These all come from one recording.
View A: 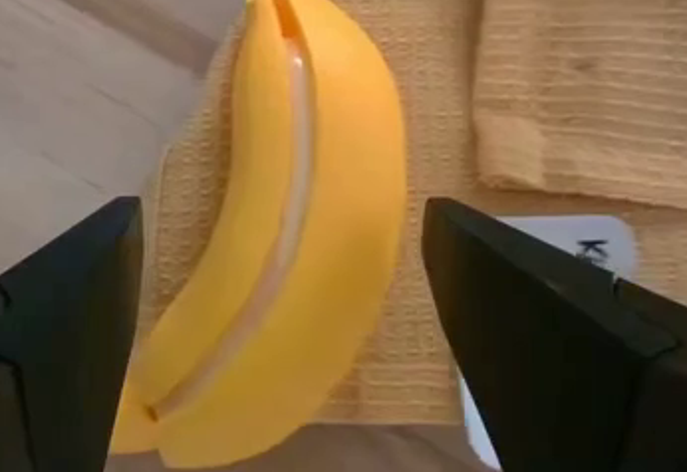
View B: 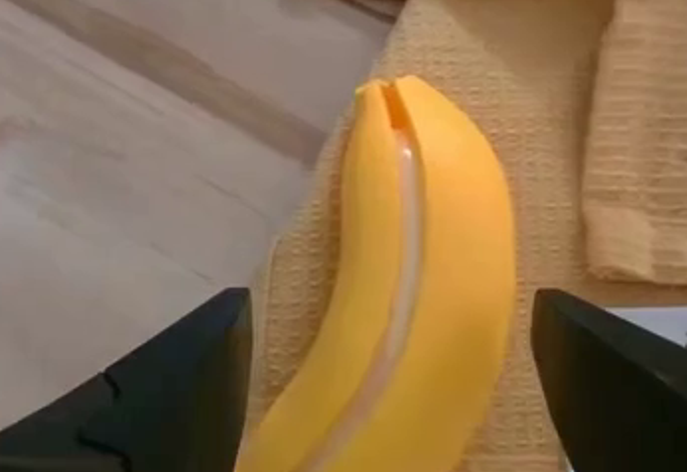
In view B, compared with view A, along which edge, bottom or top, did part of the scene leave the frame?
bottom
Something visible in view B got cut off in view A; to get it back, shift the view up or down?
up
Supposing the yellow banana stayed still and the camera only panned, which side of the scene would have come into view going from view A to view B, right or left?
left
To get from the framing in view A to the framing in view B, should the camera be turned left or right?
left
